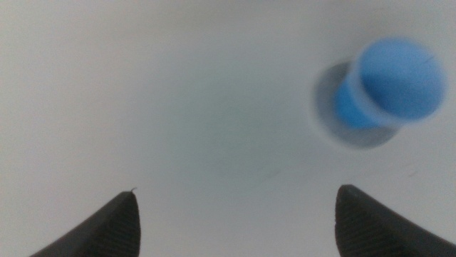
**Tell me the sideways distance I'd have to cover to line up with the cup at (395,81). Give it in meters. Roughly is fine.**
right: 0.14

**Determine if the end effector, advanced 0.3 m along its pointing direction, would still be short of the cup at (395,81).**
no

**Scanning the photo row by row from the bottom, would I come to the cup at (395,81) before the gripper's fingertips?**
no

